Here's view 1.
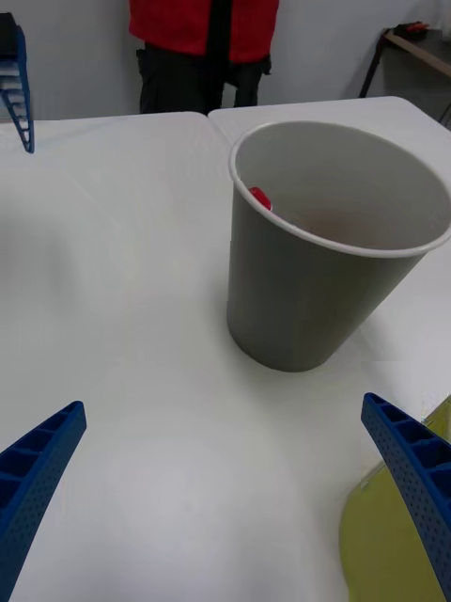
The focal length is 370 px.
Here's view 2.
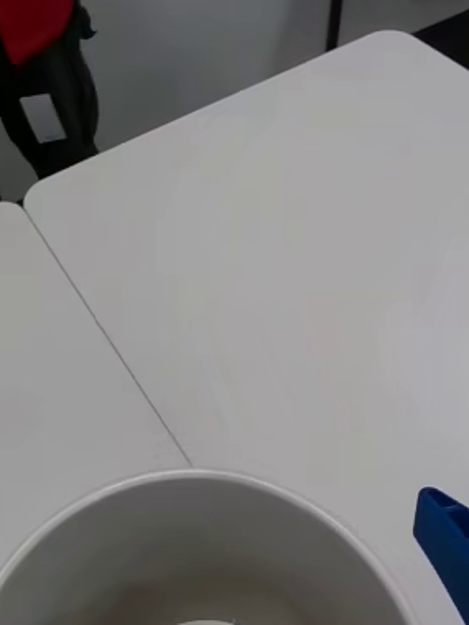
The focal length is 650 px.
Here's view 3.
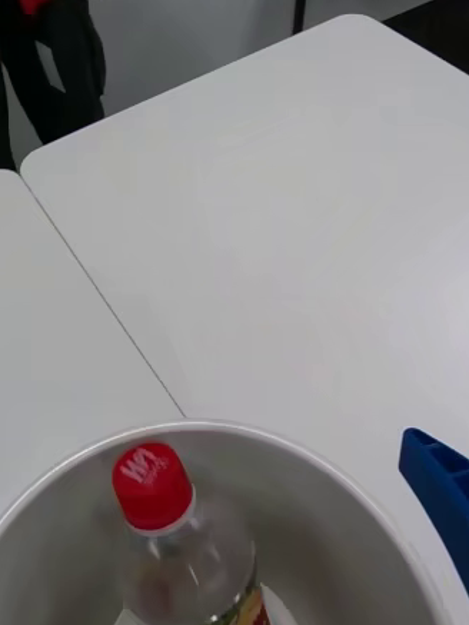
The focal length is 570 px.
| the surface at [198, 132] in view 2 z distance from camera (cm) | 83.7 |
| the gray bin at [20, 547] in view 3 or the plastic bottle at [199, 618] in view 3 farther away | gray bin |
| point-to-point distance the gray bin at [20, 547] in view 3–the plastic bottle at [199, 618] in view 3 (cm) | 9.7 |
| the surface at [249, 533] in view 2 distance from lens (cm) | 35.6 |
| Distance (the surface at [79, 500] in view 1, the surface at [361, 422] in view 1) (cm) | 31.1 |
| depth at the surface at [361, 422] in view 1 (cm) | 42.7 |
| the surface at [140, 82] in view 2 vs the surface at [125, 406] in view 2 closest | surface at [125, 406] in view 2 |
